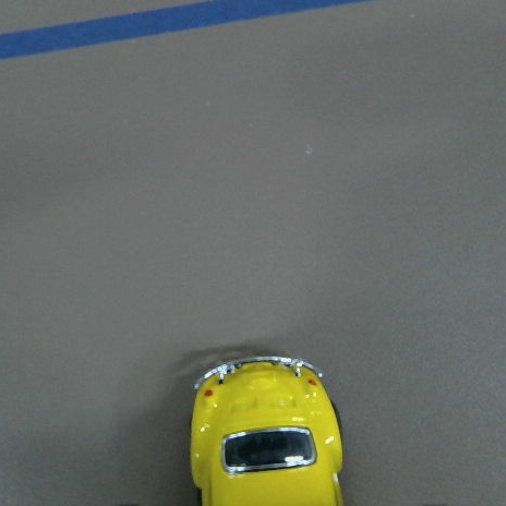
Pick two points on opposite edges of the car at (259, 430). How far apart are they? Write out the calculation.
Physical span ≈ 4.5 cm
Edge pixels: (191, 430), (339, 430)
Span in the image = 339 − 191 = 148 px
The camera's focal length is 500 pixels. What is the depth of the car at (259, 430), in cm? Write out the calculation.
Distance from the camera = focal length × physical span / span in the image = 500 × 4.5 / 148 = 15.2 cm
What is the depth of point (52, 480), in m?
0.180
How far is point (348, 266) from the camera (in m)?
0.190
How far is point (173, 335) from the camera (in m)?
0.187
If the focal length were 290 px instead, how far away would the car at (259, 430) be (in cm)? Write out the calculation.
Distance from the camera = focal length × physical span / span in the image = 290 × 4.5 / 148 = 8.8 cm
